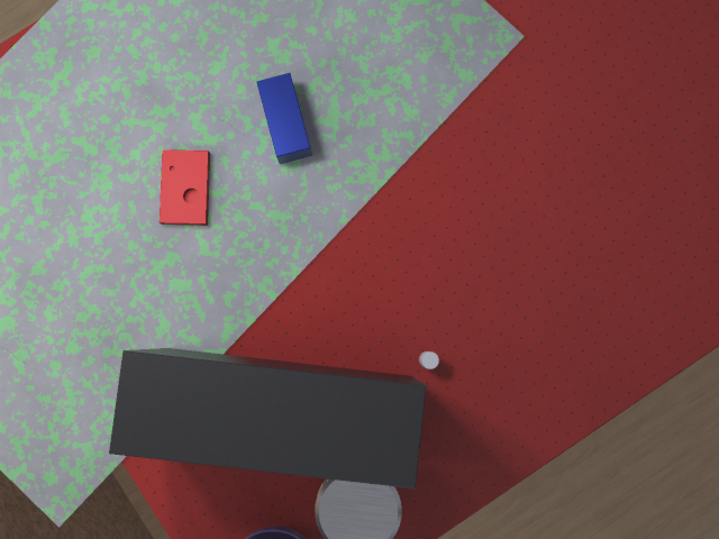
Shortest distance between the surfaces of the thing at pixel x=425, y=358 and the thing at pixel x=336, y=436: 1.5 cm
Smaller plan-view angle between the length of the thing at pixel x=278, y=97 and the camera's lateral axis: 75 deg
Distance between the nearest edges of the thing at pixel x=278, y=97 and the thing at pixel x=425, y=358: 23.5 cm
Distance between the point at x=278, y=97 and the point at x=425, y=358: 30.2 cm
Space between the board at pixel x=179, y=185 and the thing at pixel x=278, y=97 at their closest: 6.7 cm
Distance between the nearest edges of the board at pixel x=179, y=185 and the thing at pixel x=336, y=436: 12.7 cm
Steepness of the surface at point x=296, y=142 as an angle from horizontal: 0 deg
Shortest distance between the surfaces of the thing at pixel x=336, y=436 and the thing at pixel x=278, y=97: 20.2 cm
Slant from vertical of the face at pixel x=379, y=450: 90 deg
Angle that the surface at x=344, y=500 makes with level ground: 0 deg
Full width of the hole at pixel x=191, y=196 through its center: 1.7 cm
